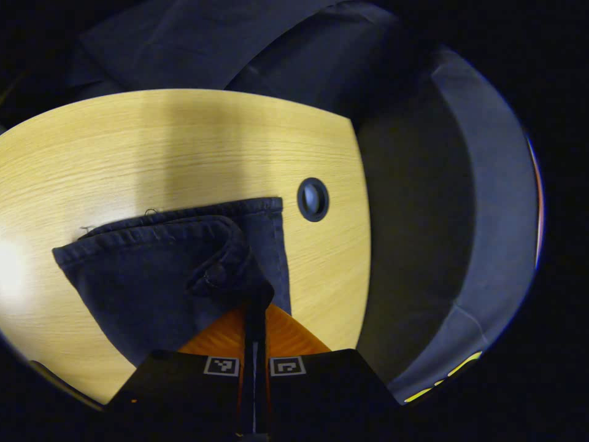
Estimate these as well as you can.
Can you see the dark denim jeans? Yes or no?

yes

Distance of the point at (199,236) from the lens?

Close to 5.7 in.

Give me the depth of the pale wooden worktop seen at (115,153). Write "unknown" for anything that's not in the picture.

Roughly 3.9 in.

What's the camera depth reading for the point at (140,326)?

About 4.1 in.

